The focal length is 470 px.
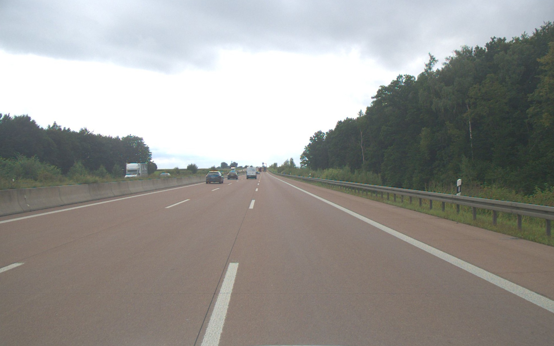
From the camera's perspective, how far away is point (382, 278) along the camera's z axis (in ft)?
22.5

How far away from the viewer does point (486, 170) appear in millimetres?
74805

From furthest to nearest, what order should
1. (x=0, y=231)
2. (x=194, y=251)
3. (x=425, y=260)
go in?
(x=0, y=231) > (x=194, y=251) > (x=425, y=260)

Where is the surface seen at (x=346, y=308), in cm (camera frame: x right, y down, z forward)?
(80, 147, 540)

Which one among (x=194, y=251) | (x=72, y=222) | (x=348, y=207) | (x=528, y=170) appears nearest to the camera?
(x=194, y=251)

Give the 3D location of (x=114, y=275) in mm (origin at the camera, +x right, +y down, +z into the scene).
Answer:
(-2412, 1443, 7031)

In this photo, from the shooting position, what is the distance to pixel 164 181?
42.1 meters

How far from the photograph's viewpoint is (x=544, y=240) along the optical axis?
34.9ft

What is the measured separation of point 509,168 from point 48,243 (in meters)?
65.6

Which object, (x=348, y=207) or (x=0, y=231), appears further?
(x=348, y=207)

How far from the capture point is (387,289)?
6.29m

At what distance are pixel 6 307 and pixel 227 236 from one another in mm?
6210

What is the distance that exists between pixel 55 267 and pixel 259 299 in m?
3.75

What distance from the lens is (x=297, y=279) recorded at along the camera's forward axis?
679cm

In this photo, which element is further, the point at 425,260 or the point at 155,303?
the point at 425,260

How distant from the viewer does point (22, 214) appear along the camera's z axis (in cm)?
1656

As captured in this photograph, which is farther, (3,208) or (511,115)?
(511,115)

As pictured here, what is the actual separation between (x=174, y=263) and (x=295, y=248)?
2594mm

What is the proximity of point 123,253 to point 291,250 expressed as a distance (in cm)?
318

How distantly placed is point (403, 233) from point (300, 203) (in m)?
11.5

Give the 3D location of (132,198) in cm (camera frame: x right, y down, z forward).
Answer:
(-802, 133, 2626)

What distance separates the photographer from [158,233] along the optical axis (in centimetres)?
1164

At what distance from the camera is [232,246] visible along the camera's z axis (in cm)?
968
